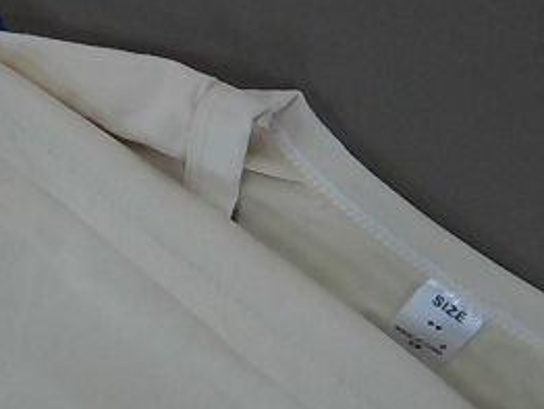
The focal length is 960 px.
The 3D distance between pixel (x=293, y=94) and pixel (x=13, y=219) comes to 11 centimetres.
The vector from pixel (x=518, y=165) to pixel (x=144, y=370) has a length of 14 centimetres.
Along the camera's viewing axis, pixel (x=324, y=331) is 31 centimetres out.
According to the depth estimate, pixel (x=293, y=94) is 29 centimetres from the camera.
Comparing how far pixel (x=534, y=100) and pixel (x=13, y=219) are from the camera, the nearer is pixel (x=534, y=100).
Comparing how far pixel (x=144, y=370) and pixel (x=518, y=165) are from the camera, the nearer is pixel (x=518, y=165).
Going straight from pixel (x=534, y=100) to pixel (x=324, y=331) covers 9 centimetres.
